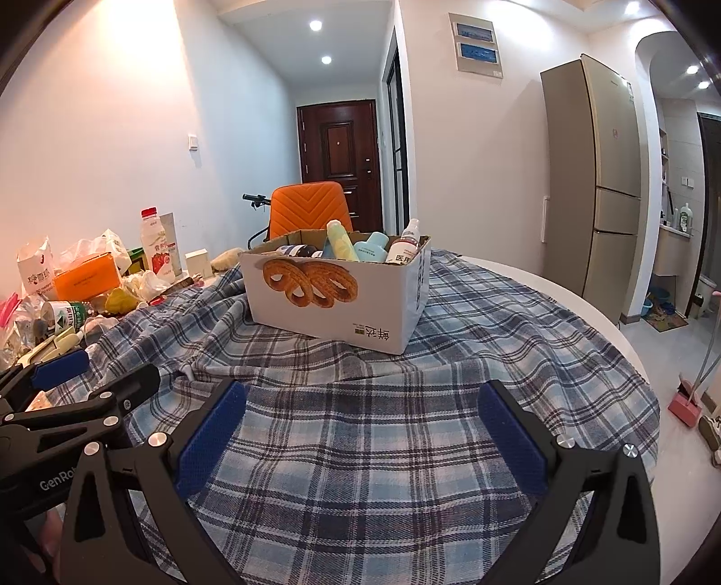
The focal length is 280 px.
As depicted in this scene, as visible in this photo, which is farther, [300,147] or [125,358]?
[300,147]

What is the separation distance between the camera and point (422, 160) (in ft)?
4.813

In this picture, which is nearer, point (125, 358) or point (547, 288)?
point (125, 358)

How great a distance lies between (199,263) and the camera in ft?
1.817

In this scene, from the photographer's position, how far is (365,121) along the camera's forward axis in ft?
11.636

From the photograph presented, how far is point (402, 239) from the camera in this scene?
12.00 inches

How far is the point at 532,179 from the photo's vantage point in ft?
4.752

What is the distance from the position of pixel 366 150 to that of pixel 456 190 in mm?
2786

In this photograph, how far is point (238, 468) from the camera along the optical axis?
152 millimetres

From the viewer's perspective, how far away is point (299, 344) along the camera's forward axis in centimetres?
29.4

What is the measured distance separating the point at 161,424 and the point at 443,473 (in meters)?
0.227

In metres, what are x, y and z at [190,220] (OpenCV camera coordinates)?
(-0.925, -0.439, 1.270)

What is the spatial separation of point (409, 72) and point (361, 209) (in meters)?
2.965

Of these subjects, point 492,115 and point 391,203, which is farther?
point 391,203

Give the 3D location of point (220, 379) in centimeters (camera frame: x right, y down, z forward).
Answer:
(-13.5, 7.6, 23.7)

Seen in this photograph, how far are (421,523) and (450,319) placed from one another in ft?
0.819

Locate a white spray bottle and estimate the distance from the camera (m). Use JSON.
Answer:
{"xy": [403, 248], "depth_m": 0.293}

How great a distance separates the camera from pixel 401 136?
2.260m
